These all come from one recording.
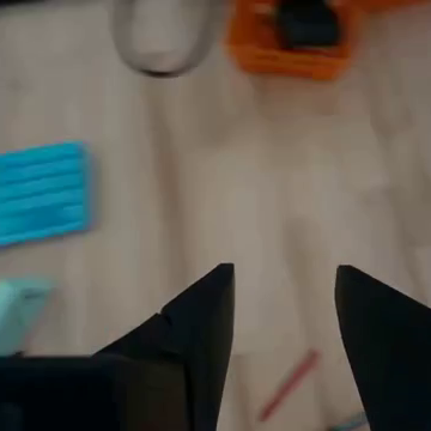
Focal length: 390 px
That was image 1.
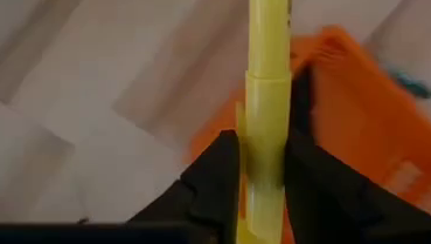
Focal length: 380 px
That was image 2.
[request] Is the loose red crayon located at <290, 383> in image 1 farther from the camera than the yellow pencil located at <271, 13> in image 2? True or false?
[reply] True.
